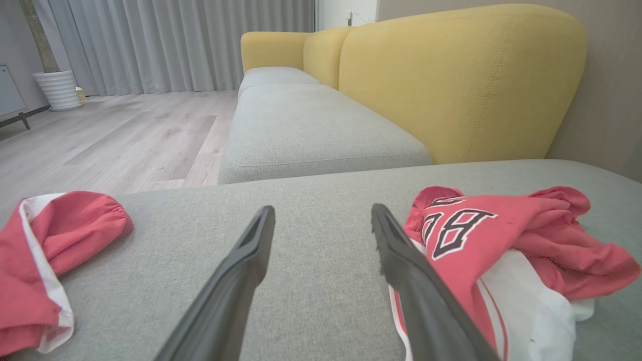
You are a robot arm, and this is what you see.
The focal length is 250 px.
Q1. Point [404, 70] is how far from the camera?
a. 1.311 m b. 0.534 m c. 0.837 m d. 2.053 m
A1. c.

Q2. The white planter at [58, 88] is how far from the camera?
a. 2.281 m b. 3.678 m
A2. a.

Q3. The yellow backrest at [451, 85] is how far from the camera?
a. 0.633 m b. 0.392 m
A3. a.

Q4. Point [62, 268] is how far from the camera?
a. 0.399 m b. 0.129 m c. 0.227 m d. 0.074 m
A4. c.

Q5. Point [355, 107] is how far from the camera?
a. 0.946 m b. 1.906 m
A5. a.

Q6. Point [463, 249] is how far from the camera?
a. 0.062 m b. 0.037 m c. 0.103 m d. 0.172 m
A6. d.

